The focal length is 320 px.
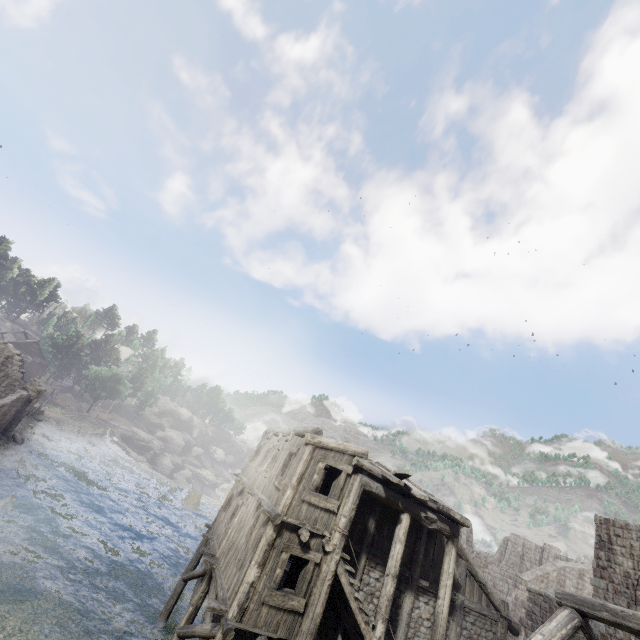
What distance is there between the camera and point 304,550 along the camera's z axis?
10227 mm

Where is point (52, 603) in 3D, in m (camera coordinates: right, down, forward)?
(-11.85, 12.56, 14.18)

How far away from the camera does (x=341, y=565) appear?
1041cm

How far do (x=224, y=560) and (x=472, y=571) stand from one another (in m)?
10.6

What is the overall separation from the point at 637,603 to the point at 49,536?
31.0m

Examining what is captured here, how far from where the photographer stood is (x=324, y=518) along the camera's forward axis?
1086 cm

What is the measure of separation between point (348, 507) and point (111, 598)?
49.4ft

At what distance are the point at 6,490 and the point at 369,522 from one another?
25.4 m

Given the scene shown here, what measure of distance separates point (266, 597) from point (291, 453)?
433 cm

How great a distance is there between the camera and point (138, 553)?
2264 centimetres

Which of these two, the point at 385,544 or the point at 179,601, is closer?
the point at 385,544

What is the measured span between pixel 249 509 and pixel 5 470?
2411 centimetres

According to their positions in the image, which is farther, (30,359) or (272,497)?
(30,359)

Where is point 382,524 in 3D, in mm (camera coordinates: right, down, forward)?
(2612, 8547, 13375)

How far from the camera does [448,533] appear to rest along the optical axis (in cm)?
1193

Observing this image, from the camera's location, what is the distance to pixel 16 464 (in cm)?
2597

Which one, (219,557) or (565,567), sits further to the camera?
(565,567)

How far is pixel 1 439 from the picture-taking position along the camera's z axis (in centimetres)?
2847

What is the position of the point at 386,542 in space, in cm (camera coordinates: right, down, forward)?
(275, 919, 1321)

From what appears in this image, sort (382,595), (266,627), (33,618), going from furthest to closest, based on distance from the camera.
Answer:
(33,618)
(382,595)
(266,627)

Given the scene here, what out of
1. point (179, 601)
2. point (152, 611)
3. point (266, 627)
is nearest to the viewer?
point (266, 627)

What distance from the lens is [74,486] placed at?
96.6ft

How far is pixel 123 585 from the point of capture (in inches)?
708
